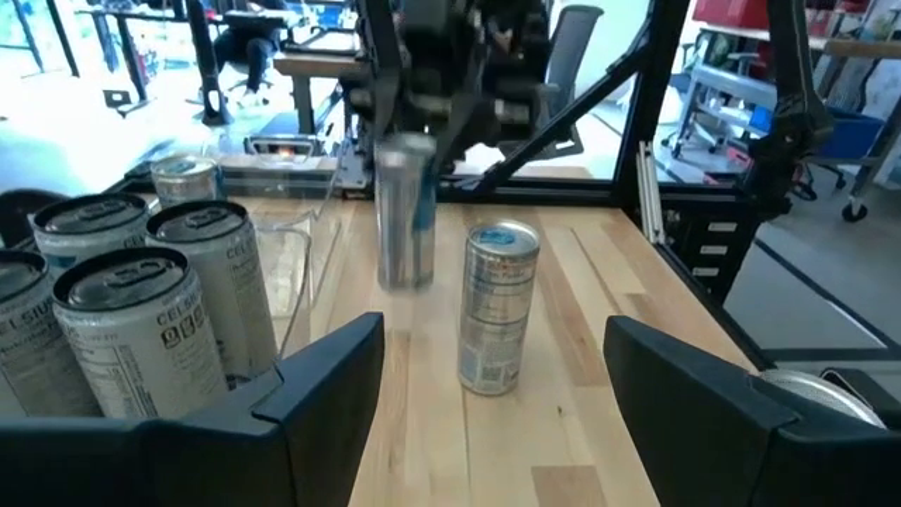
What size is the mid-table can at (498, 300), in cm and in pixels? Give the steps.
Physical size ≈ 14.4 cm
Edge pixels: (491, 396), (504, 219)
Size in pixels = √((504 - 491)² + (396 - 219)²) = 177 px
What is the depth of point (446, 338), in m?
0.43
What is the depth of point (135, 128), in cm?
334.6
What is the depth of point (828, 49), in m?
2.32
